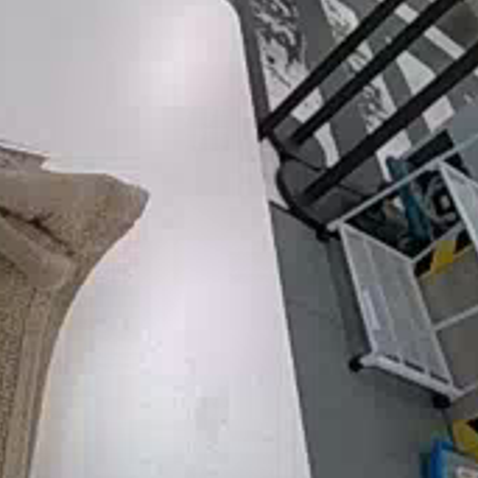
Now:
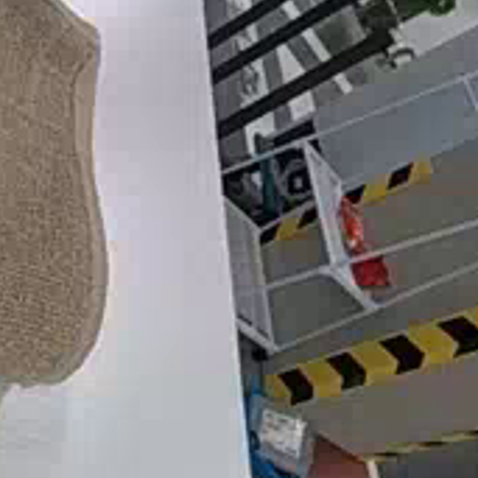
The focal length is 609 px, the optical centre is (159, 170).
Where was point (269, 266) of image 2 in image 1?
[431, 303]
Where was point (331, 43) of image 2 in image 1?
[460, 36]
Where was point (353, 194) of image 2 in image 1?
out of view
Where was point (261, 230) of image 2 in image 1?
[414, 261]
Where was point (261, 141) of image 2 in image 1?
[394, 164]
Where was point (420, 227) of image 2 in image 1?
out of view
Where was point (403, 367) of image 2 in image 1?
out of view
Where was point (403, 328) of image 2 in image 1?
out of view
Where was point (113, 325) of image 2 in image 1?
out of view
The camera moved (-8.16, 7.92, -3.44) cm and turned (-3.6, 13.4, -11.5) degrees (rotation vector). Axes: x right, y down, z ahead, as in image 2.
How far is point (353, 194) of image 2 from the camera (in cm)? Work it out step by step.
In image 1: out of view, so can't triangulate
Depth by eye ≈ 234.5 cm
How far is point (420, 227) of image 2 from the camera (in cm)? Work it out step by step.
In image 1: out of view, so can't triangulate
Depth by eye ≈ 209.0 cm
